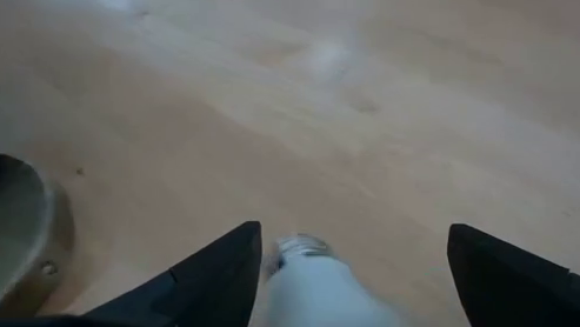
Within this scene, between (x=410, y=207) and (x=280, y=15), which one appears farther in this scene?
(x=280, y=15)

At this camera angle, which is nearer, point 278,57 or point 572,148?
point 572,148

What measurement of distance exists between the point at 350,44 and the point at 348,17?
3.2 centimetres

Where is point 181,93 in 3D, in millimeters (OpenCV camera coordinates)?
(-63, -41, 232)

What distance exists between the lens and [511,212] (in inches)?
6.08

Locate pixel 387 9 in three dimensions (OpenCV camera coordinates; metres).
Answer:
(0.068, -0.107, 0.264)

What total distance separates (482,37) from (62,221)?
0.823ft

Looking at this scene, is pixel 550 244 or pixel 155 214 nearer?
pixel 550 244

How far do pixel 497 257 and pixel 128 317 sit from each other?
0.231ft

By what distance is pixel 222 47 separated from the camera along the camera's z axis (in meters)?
0.257

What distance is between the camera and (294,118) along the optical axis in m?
0.207

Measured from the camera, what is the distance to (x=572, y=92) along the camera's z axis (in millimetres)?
192

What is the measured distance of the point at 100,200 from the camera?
188mm

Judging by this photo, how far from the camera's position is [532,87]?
19.8cm

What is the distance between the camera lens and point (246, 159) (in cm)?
19.3

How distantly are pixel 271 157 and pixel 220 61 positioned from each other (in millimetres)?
90

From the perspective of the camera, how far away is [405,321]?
0.438 feet

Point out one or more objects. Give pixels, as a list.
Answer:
- lightbulb [317, 299]
